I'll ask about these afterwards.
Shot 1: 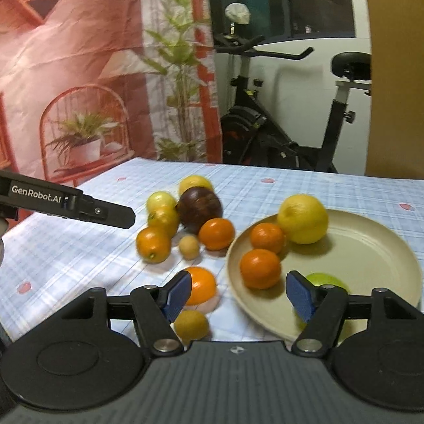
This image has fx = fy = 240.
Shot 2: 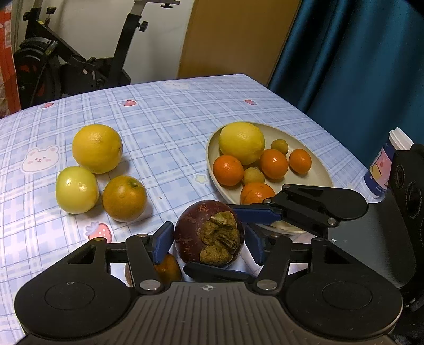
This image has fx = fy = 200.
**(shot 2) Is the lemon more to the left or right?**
left

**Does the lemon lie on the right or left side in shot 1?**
right

